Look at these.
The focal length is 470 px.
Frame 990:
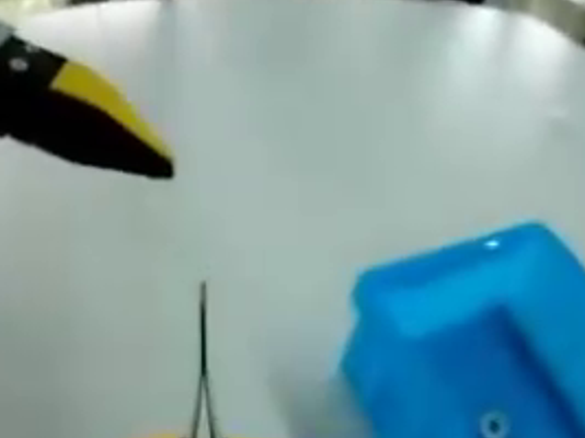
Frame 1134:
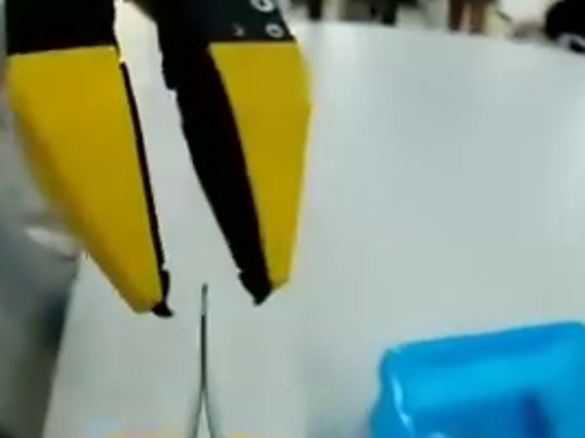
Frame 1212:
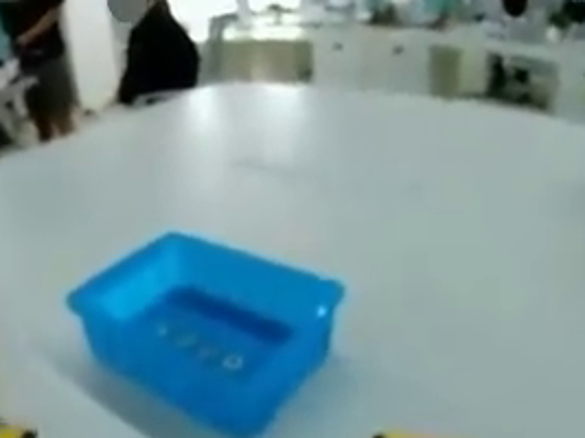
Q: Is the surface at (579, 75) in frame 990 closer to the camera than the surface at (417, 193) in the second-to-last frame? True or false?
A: false
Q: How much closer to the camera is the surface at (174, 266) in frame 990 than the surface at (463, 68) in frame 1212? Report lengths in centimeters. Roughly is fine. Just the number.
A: 303
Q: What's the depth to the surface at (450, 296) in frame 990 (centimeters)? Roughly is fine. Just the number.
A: 21
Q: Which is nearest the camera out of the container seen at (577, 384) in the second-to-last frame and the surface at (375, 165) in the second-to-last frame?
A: container seen at (577, 384) in the second-to-last frame
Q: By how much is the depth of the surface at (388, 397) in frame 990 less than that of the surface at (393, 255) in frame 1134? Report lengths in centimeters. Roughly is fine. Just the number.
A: 15
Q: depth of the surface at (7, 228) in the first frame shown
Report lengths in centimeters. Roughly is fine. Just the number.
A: 23
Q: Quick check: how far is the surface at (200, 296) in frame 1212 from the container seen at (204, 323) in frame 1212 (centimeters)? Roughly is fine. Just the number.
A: 3
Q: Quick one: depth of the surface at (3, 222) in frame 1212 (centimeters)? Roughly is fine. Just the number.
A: 53
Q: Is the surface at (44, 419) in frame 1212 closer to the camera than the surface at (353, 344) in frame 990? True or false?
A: false
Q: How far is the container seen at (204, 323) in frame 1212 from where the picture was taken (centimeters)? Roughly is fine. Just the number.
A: 36
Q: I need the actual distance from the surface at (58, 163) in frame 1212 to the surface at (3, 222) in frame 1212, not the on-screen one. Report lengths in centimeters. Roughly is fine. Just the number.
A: 23
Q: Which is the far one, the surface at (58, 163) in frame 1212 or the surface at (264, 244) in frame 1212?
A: surface at (58, 163) in frame 1212
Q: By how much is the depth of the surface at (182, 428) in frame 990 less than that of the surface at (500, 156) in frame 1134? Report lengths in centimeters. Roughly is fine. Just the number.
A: 26
